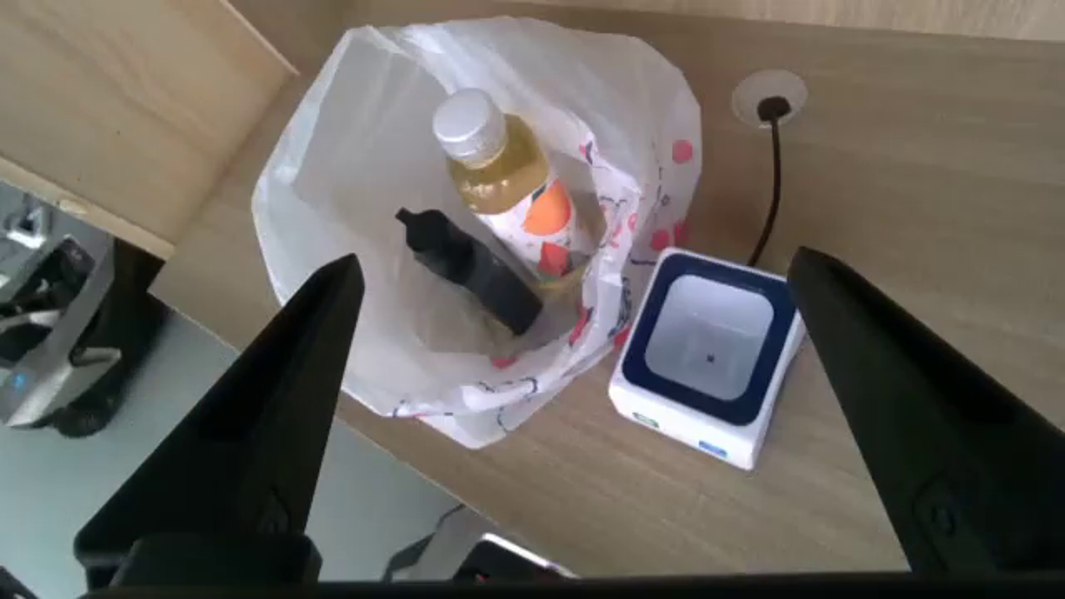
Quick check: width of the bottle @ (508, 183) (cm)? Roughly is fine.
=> Around 6 cm.
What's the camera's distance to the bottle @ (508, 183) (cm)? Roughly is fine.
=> Around 33 cm.
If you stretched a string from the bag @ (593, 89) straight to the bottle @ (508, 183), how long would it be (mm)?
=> Around 95 mm.
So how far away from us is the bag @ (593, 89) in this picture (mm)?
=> Around 363 mm.
